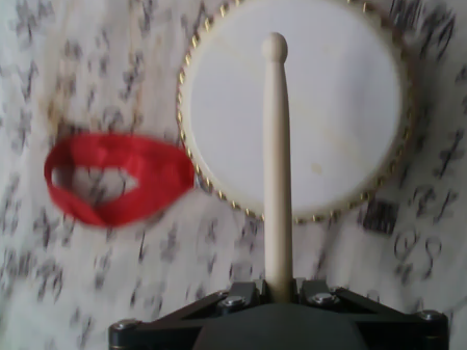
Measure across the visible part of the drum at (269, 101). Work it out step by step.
True size ≈ 15.8 cm
Endpoints: (177, 101), (412, 101)
Size in the image = 412 − 177 = 235 px
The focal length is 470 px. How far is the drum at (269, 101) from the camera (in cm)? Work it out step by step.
Distance from the camera = focal length × true size / size in the image = 470 × 15.8 / 235 = 31.6 cm
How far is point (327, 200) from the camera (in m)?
0.323
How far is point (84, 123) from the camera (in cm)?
44.3
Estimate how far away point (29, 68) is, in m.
0.438
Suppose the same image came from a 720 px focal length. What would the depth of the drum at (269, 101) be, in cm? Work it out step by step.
Distance from the camera = focal length × true size / size in the image = 720 × 15.8 / 235 = 48.4 cm
